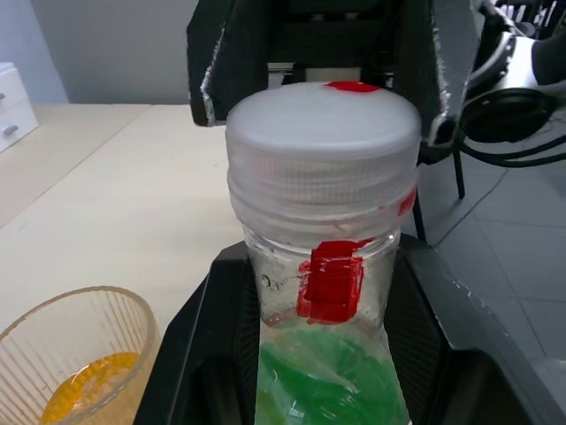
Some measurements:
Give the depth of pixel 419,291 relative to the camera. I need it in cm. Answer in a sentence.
Relative to the camera, pixel 419,291 sits at a depth of 6.3 centimeters.
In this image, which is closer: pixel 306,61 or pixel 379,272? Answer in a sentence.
Of pixel 306,61 and pixel 379,272, the shallower in depth is pixel 379,272.
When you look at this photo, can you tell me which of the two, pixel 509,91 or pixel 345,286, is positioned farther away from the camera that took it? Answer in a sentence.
Depth comparison of pixel 509,91 and pixel 345,286: the farther is pixel 509,91.
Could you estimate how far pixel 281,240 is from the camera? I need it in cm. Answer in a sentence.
Pixel 281,240 is at a depth of 6.3 centimeters.
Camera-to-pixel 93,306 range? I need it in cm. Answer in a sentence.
The camera is separated from pixel 93,306 by 17.5 centimeters.
